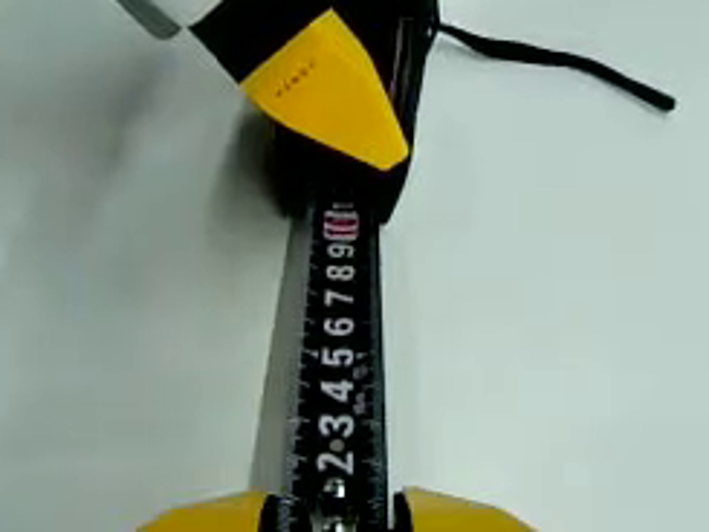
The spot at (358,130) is four centimetres above the tabletop.
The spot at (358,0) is seven centimetres above the tabletop.
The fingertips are two centimetres off the tabletop.
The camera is sixteen centimetres above the tabletop.
